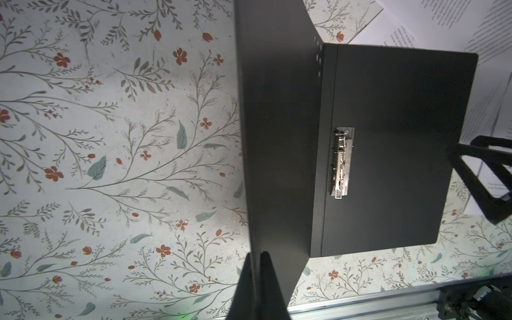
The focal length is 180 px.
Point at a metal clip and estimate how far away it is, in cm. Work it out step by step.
Location: (344, 131)
Edges: (337, 198), (345, 127)
Apparent size = √((345 - 337)² + (198 - 127)²) = 71 px
Actual size ≈ 10.5 cm
Distance from the camera = focal length × actual size / apparent size = 180 × 10.5 / 71 = 26.6 cm
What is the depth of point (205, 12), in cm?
21.3
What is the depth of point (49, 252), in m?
0.240
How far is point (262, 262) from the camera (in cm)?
8.5
